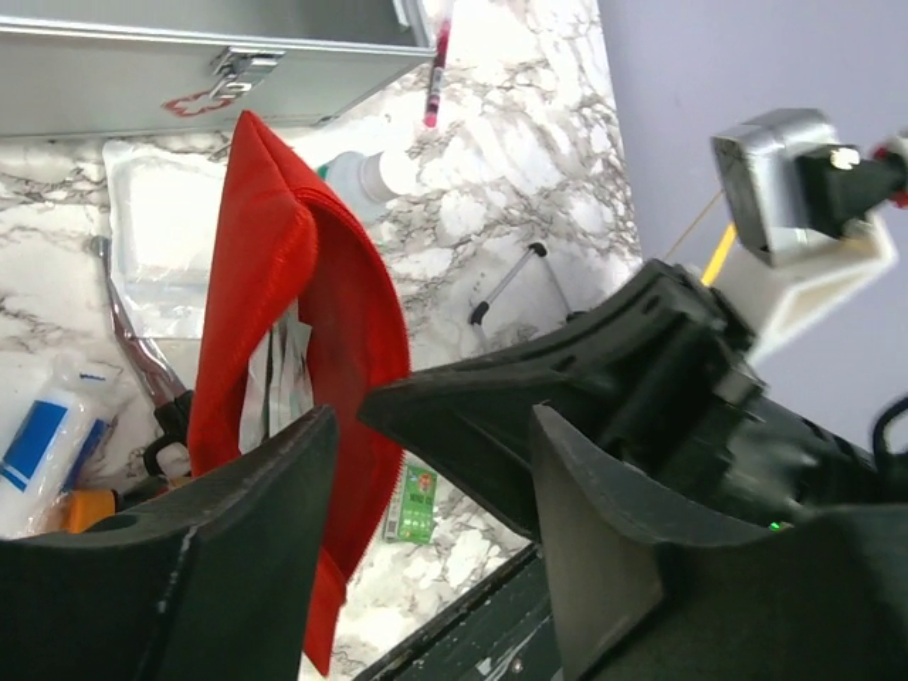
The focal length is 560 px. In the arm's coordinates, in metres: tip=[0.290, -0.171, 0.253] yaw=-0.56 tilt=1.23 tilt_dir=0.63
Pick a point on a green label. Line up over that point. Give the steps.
Green label: pixel (412, 511)
Where the gripper would land: (138, 436)
Offset right in the image ≈ 0.194 m
Offset up in the image ≈ -0.053 m
Image right, in the arm's axes = (cos(yaw), sin(yaw)) = (cos(-0.56), sin(-0.56)) = (0.847, -0.531)
Image up, in the arm's axes = (-sin(yaw), cos(yaw)) = (0.531, 0.847)
Move = offset right · image right + offset up · image up = 0.194 · (0.847, -0.531) + (-0.053) · (0.531, 0.847) = (0.136, -0.148) m
Goal = tip + move = (0.290, -0.171) + (0.136, -0.148) = (0.426, -0.319) m
Distance to move = √(0.136² + (-0.148)²) = 0.201 m
Lined up before the move (within 0.02 m)? 0.201 ≥ 0.02, so no
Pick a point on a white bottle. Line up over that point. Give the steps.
White bottle: pixel (363, 180)
Where the gripper would land: (138, 436)
Offset right in the image ≈ 0.084 m
Offset up in the image ≈ 0.154 m
Image right, in the arm's axes = (cos(yaw), sin(yaw)) = (cos(-0.56), sin(-0.56)) = (0.847, -0.531)
Image up, in the arm's axes = (-sin(yaw), cos(yaw)) = (0.531, 0.847)
Move = offset right · image right + offset up · image up = 0.084 · (0.847, -0.531) + 0.154 · (0.531, 0.847) = (0.153, 0.086) m
Goal = tip + move = (0.290, -0.171) + (0.153, 0.086) = (0.443, -0.085) m
Distance to move = √(0.153² + 0.086²) = 0.176 m
Lined up before the move (within 0.02 m)? 0.176 ≥ 0.02, so no
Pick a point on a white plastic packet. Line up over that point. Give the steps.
White plastic packet: pixel (165, 195)
Where the gripper would land: (138, 436)
Offset right in the image ≈ -0.002 m
Offset up in the image ≈ 0.143 m
Image right, in the arm's axes = (cos(yaw), sin(yaw)) = (cos(-0.56), sin(-0.56)) = (0.847, -0.531)
Image up, in the arm's axes = (-sin(yaw), cos(yaw)) = (0.531, 0.847)
Move = offset right · image right + offset up · image up = -0.002 · (0.847, -0.531) + 0.143 · (0.531, 0.847) = (0.074, 0.122) m
Goal = tip + move = (0.290, -0.171) + (0.074, 0.122) = (0.364, -0.049) m
Distance to move = √(0.074² + 0.122²) = 0.143 m
Lined up before the move (within 0.02 m)? 0.143 ≥ 0.02, so no
